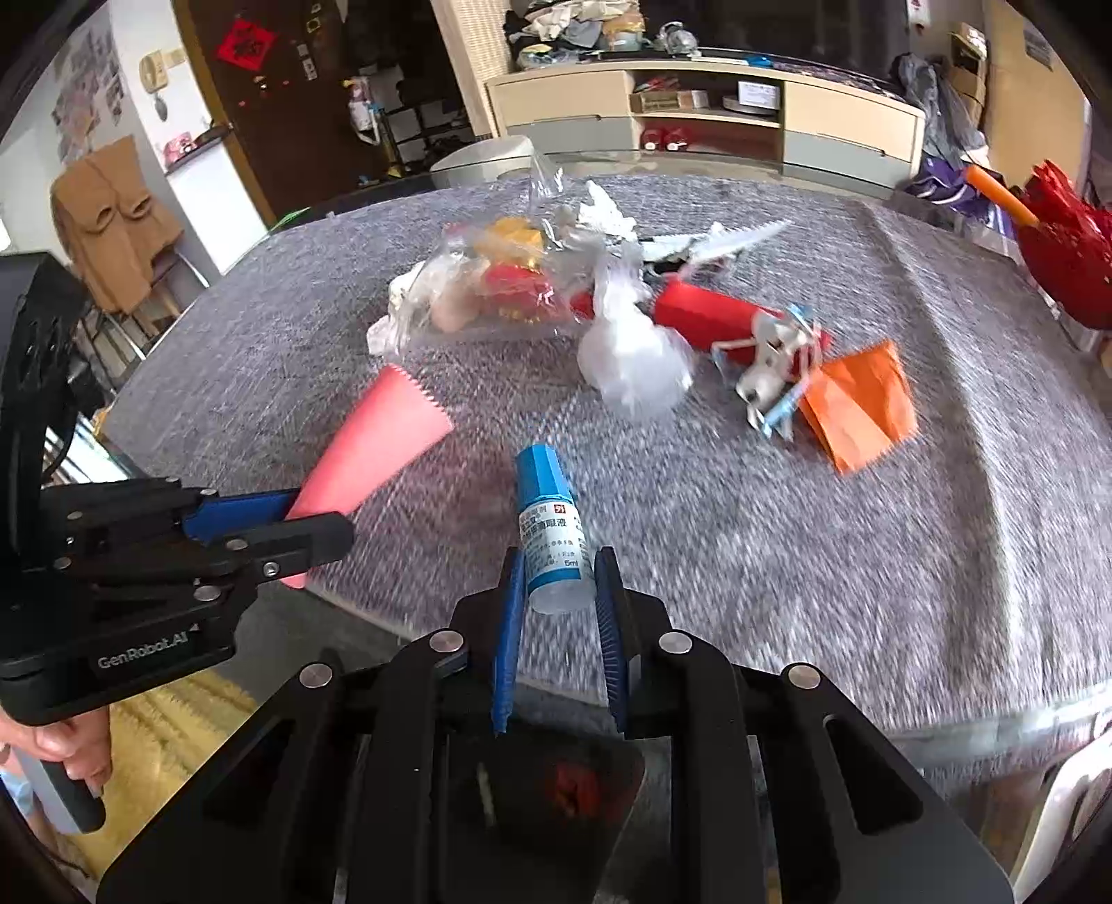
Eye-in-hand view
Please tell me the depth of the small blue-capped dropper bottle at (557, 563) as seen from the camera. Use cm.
11.3 centimeters
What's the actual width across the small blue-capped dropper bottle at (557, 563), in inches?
0.7 inches
